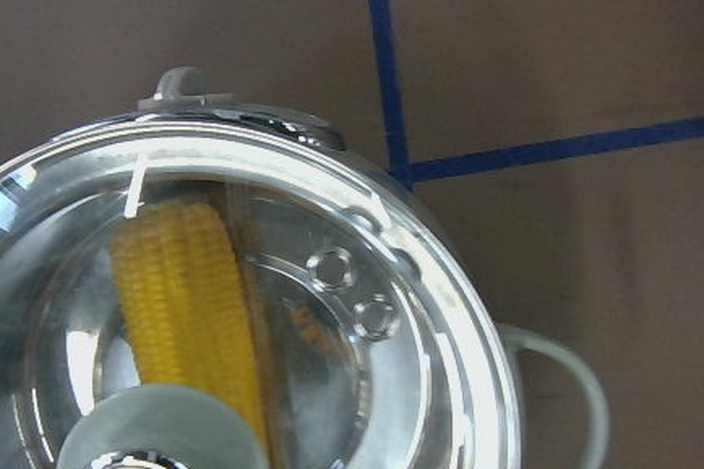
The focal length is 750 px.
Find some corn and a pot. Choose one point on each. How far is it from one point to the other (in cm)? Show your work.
Corn: pixel (174, 268), depth: about 30.1 cm
Pot: pixel (185, 333), depth: about 30.4 cm
Difference in the image plane: about 2.7 cm
Depth difference = 30.4 - 30.1 = 0.3 cm
Distance = sqrt(difference in the image plane^2 + depth difference^2) = sqrt(2.7^2 + 0.3^2) = 2.7 cm
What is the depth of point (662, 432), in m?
0.399
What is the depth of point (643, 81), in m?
0.373
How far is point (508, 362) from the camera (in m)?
0.257
